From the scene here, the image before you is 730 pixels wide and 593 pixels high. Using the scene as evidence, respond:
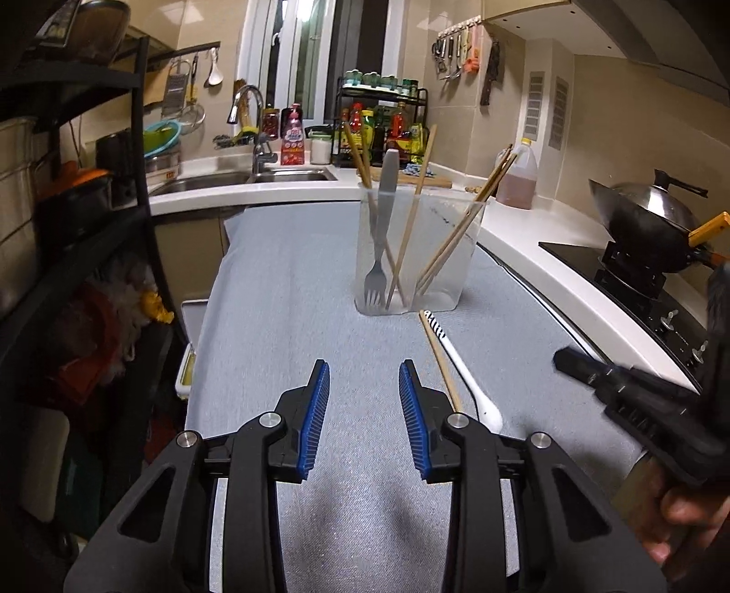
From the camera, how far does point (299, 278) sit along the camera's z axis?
0.403 meters

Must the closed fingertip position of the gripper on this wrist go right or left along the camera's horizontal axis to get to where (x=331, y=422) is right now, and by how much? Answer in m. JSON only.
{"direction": "left", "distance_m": 0.028}

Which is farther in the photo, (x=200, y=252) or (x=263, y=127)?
(x=263, y=127)

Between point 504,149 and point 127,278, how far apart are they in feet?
4.481

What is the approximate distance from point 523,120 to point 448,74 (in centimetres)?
36.1

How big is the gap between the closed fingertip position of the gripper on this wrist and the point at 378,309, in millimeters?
214

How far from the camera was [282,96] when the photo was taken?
3.414 feet

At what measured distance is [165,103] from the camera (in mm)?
782

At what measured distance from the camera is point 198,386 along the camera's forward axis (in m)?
0.228

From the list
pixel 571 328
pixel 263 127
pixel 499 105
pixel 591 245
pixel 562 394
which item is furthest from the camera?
pixel 263 127

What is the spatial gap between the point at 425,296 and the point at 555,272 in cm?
24.9

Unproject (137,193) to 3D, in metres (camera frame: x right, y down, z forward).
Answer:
(-0.607, -0.274, 0.523)

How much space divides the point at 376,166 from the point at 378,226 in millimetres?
882

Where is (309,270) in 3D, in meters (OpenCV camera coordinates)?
(-0.086, -0.040, 0.423)

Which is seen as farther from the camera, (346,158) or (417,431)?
(346,158)

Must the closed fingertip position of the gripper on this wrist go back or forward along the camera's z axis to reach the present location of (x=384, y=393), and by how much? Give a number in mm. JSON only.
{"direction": "forward", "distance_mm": 117}

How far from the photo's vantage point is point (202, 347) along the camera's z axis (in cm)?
27.4

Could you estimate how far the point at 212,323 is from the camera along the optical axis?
12.05 inches

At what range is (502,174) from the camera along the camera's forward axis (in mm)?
272

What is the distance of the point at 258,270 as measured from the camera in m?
0.415

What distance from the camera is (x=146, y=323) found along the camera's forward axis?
2.233ft

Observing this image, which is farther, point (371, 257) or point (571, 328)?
point (571, 328)

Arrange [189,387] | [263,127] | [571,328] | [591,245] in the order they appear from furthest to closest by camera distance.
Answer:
[263,127] → [189,387] → [591,245] → [571,328]

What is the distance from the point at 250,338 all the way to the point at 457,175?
94.3 centimetres

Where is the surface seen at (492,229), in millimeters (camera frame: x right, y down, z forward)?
(266, -140, 534)

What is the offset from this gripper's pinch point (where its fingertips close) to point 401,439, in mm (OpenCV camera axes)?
(30, 82, 77)

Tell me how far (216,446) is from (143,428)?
672 mm
